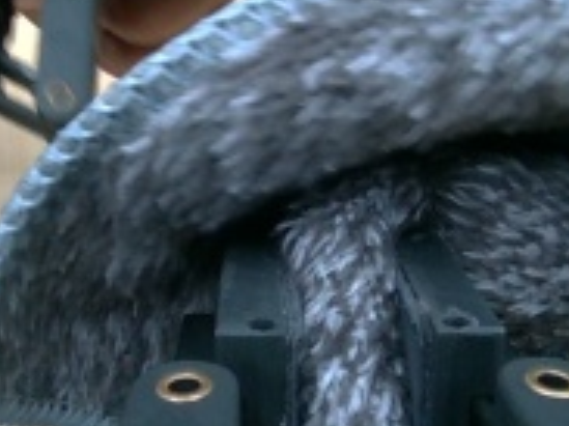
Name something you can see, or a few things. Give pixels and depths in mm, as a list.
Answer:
- grey knitted hat (483, 166): 91 mm

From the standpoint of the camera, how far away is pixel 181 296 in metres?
0.09

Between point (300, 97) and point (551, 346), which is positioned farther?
point (551, 346)

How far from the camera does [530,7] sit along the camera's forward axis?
7.0 cm

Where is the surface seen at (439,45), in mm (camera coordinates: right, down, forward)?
(16, -17, 69)

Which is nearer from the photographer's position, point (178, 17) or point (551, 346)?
point (551, 346)

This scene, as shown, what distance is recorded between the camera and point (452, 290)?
0.08 meters

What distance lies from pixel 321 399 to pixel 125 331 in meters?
0.03

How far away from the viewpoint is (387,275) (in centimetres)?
8.1

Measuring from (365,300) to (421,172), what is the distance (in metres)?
0.02

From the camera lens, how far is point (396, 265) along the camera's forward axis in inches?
3.26

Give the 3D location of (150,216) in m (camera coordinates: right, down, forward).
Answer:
(-0.015, 0.000, 0.077)

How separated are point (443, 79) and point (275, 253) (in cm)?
3.0

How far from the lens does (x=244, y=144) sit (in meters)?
0.07

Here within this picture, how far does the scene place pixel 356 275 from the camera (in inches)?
3.12

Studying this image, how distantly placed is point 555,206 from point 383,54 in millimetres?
36

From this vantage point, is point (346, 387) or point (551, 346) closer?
point (346, 387)

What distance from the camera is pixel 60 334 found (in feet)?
0.26
